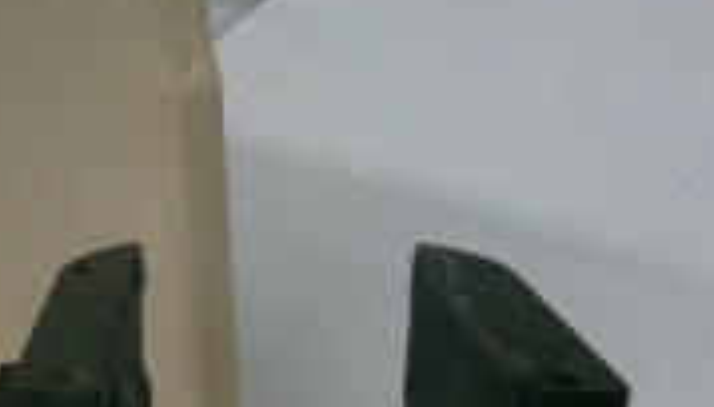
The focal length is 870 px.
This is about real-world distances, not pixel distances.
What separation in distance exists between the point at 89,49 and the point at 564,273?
6.26 inches

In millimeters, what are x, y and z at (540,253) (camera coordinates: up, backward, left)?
(-15, -264, -52)

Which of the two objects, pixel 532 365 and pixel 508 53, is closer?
pixel 532 365

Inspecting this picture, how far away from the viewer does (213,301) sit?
13.9cm

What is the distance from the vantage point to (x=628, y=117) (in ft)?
1.000

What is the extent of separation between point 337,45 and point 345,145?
0.216 ft

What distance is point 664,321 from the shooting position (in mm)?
241

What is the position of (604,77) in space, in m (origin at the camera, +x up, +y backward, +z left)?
(0.043, -0.322, -0.083)

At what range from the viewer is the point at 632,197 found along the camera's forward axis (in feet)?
0.909

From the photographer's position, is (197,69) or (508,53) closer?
(197,69)

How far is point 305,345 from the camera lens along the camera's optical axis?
0.247m

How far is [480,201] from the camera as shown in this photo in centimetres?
28.4

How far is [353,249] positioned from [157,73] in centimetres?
15.2

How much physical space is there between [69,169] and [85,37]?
26mm

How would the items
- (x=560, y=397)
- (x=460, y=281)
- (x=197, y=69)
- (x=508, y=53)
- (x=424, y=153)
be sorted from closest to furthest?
(x=560, y=397), (x=460, y=281), (x=197, y=69), (x=424, y=153), (x=508, y=53)

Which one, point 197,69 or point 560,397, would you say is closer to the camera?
point 560,397

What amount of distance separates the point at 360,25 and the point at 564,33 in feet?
0.261

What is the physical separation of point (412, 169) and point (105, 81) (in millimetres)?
165

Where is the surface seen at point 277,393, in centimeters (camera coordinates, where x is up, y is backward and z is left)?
(-5.2, -23.5, 2.2)

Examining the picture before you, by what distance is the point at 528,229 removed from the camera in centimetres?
27.1

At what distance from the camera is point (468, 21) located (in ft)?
1.188

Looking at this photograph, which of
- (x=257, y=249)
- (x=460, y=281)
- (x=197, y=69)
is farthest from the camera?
(x=257, y=249)

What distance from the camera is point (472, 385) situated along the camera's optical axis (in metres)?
0.084
